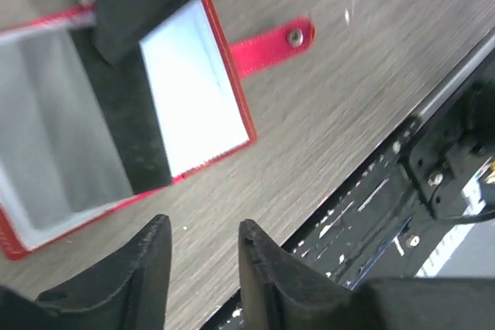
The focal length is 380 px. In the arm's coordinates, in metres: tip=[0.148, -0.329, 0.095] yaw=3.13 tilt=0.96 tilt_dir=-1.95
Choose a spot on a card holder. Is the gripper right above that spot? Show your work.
Card holder: pixel (72, 131)
Where the gripper would land: (142, 211)
Error right in the picture ≈ -0.041 m
Error up in the picture ≈ 0.042 m
Picture right, in the arm's axes = (cos(yaw), sin(yaw)) = (cos(3.13), sin(3.13)) = (-1.000, 0.012)
Picture up, in the arm's axes = (-sin(yaw), cos(yaw)) = (-0.012, -1.000)
Move = error right * picture right + error up * picture up = -0.041 * (-1.000, 0.012) + 0.042 * (-0.012, -1.000) = (0.040, -0.042) m
Target = tip + move = (0.148, -0.329) + (0.040, -0.042) = (0.188, -0.371) m
Length of the move = sqrt(0.040^2 + (-0.042)^2) = 0.058 m
Lined up (within 0.02 m)? 0.058 >= 0.02, so no
